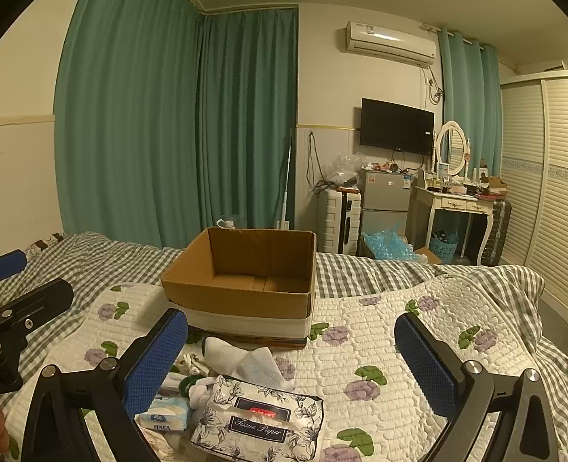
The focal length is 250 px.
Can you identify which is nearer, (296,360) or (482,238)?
(296,360)

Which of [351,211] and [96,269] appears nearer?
[96,269]

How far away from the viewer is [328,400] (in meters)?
0.252

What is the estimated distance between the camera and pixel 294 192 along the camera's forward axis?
2151 mm

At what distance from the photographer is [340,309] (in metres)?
0.416

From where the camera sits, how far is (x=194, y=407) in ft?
0.703

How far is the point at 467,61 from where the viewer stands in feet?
4.972

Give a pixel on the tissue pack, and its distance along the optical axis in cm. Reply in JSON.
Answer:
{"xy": [258, 425], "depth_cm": 16.3}

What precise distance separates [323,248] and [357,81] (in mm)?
1472

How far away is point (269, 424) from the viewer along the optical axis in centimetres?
16.5

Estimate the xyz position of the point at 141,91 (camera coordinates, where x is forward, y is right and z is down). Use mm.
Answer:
(1100, -828, -810)

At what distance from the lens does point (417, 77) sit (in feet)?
5.677

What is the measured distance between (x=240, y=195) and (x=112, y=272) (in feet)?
5.765

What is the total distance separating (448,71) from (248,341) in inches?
103.92

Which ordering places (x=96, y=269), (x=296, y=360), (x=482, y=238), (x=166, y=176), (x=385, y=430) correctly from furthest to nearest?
(x=482, y=238) → (x=166, y=176) → (x=96, y=269) → (x=296, y=360) → (x=385, y=430)

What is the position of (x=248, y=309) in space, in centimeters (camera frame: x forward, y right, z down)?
(30.8, -4.6, 10.0)

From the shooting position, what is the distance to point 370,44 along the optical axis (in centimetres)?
157.4

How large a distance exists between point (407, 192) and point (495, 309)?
1622 mm
